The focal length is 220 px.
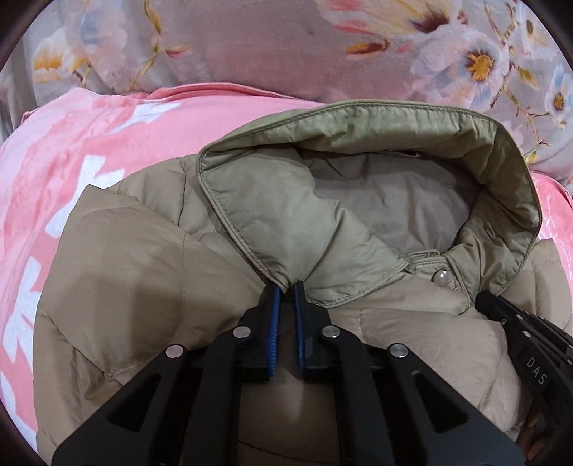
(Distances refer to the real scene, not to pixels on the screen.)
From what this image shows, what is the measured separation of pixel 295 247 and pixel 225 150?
0.070 m

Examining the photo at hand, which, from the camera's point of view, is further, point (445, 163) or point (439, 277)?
point (445, 163)

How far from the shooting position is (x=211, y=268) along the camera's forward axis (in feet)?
0.357

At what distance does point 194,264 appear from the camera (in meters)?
0.106

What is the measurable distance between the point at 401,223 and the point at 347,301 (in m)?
0.067

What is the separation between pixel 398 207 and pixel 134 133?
11.34 inches

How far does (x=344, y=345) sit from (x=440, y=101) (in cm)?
39.1

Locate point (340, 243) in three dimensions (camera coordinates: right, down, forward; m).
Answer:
(0.029, 0.006, 0.118)

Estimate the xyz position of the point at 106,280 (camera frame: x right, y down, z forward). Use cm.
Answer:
(-8.4, 2.2, 7.6)

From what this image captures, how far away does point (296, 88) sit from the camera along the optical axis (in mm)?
278

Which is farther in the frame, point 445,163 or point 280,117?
point 445,163

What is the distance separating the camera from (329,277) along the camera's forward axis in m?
0.118

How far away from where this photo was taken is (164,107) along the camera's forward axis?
0.791ft

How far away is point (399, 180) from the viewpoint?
0.147 metres

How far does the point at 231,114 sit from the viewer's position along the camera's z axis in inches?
8.97

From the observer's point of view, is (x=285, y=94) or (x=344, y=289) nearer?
(x=344, y=289)

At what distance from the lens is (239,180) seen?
122 millimetres

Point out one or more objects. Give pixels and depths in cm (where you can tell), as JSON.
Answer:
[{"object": "pink blanket", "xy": [89, 143]}, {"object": "tan puffer jacket", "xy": [143, 286], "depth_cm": 8.7}]
